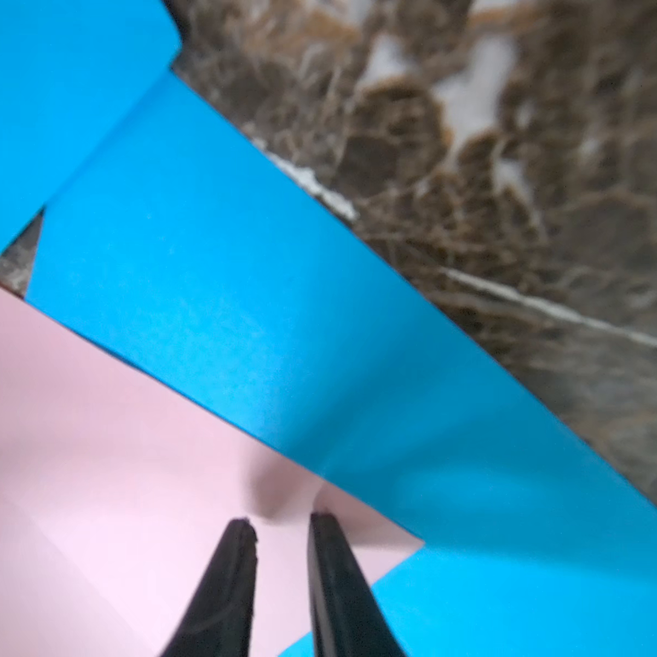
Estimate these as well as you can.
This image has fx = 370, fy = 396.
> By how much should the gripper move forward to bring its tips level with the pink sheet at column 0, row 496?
Depth-wise, along the approach, the pink sheet at column 0, row 496 lies in front of the fingers by 2.0 cm.
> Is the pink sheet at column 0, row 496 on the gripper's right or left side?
The pink sheet at column 0, row 496 is positioned to the gripper's left.
